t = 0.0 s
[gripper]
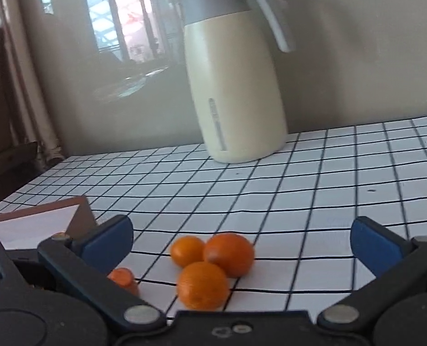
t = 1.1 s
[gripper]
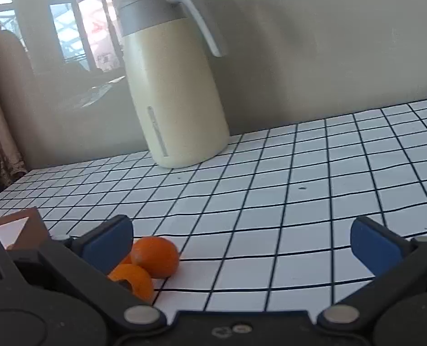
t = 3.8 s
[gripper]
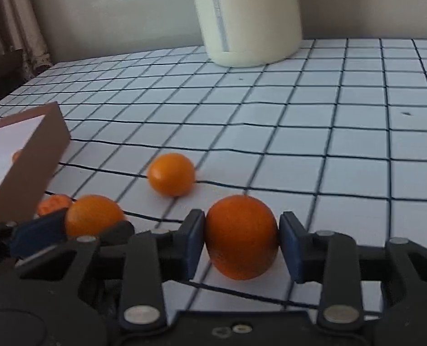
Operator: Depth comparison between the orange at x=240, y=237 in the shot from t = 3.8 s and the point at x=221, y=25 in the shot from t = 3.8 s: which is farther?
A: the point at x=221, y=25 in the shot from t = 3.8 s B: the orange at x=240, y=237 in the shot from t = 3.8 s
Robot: A: the point at x=221, y=25 in the shot from t = 3.8 s
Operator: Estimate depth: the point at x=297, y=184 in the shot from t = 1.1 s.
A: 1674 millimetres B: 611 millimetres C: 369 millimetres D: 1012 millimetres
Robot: C: 369 millimetres
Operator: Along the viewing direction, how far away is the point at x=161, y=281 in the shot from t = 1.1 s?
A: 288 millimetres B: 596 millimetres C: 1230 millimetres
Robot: A: 288 millimetres
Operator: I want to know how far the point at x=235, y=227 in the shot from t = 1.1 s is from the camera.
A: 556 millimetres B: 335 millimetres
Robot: B: 335 millimetres
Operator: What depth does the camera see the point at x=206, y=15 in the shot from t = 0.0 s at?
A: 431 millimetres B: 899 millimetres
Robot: A: 431 millimetres
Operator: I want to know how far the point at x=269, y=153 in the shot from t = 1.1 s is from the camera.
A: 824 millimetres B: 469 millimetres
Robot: B: 469 millimetres
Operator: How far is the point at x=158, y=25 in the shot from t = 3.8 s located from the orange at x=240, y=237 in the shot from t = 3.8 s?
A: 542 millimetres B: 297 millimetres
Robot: A: 542 millimetres
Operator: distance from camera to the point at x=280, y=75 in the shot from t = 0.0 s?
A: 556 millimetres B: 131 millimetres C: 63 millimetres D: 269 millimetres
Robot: A: 556 millimetres
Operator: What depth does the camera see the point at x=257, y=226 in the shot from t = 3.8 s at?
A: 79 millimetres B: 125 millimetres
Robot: B: 125 millimetres
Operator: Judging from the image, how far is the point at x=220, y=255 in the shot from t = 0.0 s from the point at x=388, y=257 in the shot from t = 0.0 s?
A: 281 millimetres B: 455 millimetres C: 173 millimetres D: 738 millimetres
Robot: C: 173 millimetres
